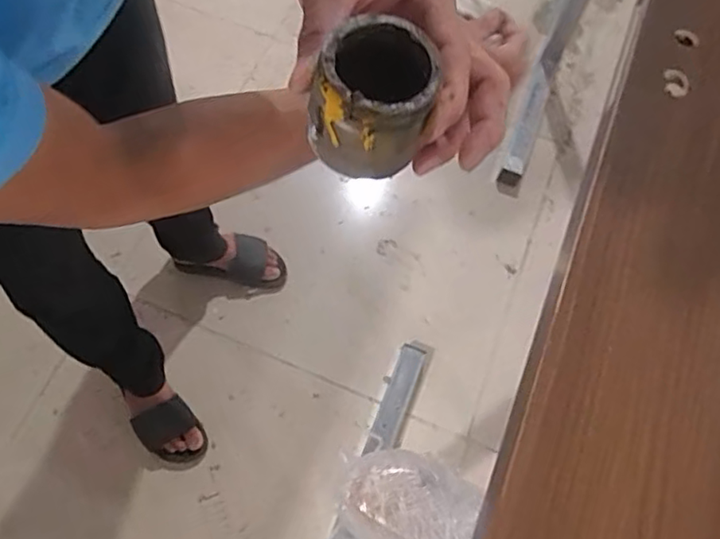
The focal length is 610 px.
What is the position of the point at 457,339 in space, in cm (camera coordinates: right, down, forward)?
(21.1, 15.4, 133.4)

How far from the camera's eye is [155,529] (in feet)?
3.710

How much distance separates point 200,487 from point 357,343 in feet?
1.390

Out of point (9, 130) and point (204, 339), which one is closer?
point (9, 130)

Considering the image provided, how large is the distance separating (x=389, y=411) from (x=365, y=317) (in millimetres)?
215

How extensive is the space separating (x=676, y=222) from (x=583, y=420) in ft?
0.633

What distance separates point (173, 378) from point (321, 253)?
0.424 m

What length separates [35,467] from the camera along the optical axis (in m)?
1.180

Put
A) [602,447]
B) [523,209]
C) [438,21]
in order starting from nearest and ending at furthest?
[438,21], [602,447], [523,209]

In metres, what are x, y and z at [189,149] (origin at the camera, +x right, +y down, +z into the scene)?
(-0.112, -0.079, 0.398)

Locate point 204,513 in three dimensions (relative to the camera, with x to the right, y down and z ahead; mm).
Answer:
(-293, 462, 1149)

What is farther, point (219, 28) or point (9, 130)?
point (219, 28)

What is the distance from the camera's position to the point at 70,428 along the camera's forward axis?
120.0 centimetres

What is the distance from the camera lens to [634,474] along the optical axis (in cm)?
40.8

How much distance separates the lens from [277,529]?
1.145 m

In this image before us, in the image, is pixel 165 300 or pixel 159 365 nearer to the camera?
pixel 159 365

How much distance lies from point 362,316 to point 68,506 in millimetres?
684

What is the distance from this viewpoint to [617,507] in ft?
1.301

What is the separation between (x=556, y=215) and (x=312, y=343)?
669 millimetres

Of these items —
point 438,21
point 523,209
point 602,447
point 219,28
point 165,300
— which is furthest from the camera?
point 219,28

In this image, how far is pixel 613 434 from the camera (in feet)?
1.371

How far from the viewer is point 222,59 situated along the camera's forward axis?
1.719 m

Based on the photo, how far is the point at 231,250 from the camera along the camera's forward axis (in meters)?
1.324
